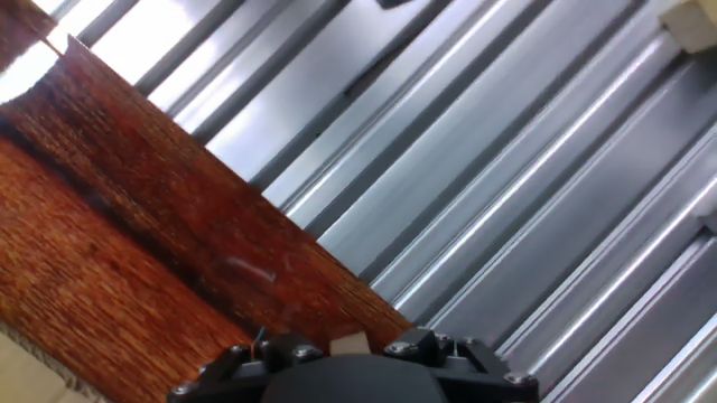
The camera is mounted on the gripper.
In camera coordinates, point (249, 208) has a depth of 27.8cm.
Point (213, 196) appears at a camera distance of 27.7cm.
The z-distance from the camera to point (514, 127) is 28.8cm.
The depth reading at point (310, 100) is 28.2cm.
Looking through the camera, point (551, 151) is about 28.9cm away.
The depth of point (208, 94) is 27.9cm.
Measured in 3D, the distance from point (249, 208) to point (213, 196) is 2.0cm.
